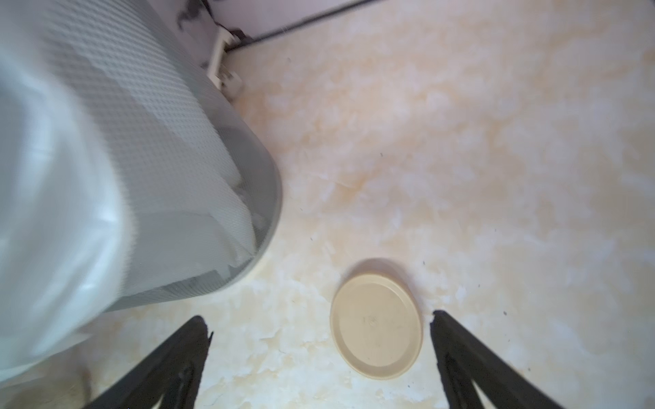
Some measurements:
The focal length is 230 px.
My fingers reach the beige lid at column 376, row 328 once I move 5 centimetres to the right, 11 centimetres down and 7 centimetres forward.
